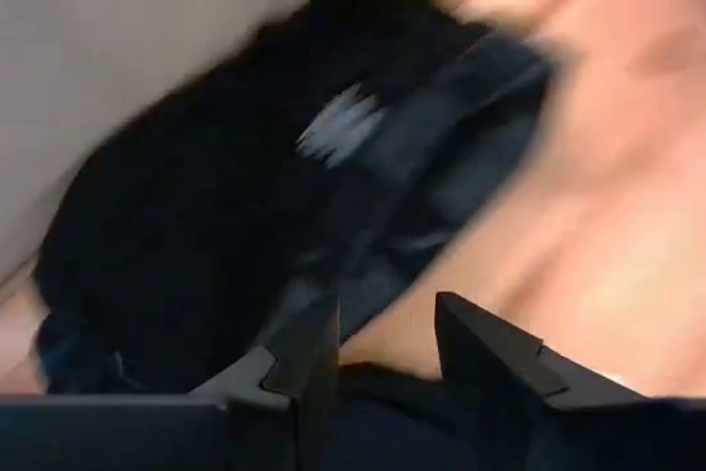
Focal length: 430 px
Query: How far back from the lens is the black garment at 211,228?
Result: 0.224 m
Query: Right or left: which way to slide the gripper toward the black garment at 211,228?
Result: left
